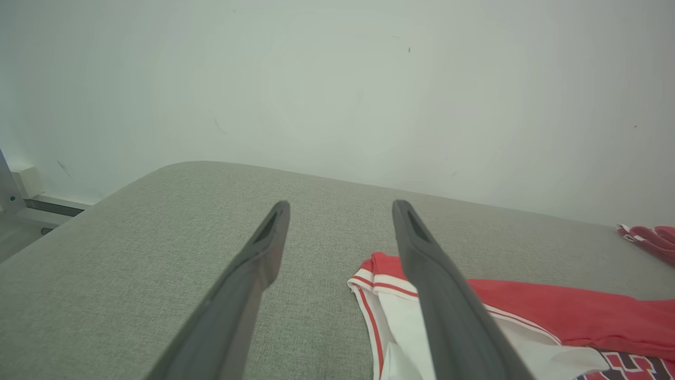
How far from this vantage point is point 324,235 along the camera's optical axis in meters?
0.31

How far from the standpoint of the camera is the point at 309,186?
42.6cm

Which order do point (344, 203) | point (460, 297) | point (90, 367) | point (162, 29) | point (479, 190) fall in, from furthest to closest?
point (479, 190) > point (162, 29) > point (344, 203) > point (90, 367) > point (460, 297)

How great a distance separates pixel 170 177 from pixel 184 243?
18.3cm

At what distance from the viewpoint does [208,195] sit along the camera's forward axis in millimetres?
363

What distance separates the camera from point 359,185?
459 millimetres

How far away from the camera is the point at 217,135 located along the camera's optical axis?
61.6 cm

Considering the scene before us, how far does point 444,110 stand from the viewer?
0.57 metres

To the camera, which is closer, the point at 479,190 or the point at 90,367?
the point at 90,367

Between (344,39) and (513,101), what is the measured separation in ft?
1.29

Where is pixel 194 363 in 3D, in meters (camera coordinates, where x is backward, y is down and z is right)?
(-0.052, 0.034, -0.030)

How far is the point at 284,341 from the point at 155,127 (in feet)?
2.13

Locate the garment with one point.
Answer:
(554, 316)

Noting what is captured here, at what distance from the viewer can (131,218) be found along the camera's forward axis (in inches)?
11.72

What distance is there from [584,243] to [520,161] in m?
0.28

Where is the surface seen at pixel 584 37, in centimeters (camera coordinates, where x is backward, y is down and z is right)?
(-48.9, -34.0, 50.5)

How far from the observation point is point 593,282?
309 mm

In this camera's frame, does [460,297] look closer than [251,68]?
Yes
